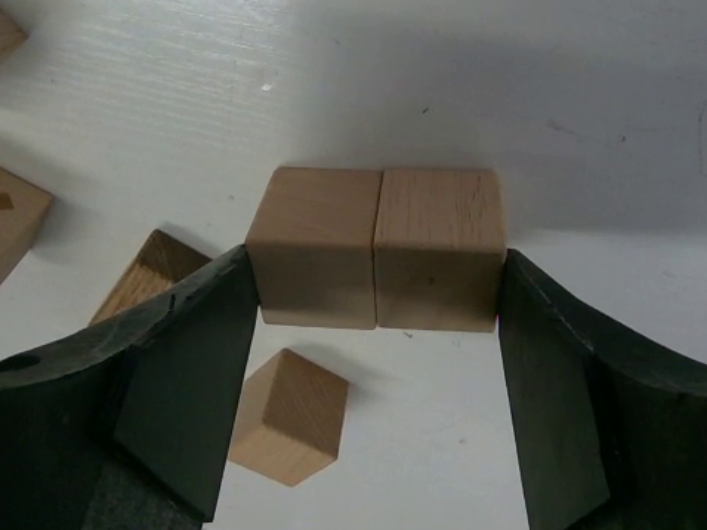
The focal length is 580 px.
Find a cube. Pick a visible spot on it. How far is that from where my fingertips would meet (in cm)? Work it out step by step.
Where the fingertips would meet: at (377, 260), depth ≈ 14.9 cm
Cube: at (292, 406), depth ≈ 19.2 cm
Ahead = object depth - fingertip depth = 19.2 - 14.9 = 4.3 cm
Right of the fingertips ≈ -3.0 cm
Down from the fingertips ≈ 5.4 cm
Distance = √(ahead² + right² + down²) = √(4.3² + (-3.0)² + 5.4²) = 7.5 cm
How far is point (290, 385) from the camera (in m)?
0.197
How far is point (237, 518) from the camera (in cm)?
29.6
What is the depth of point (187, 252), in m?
0.176
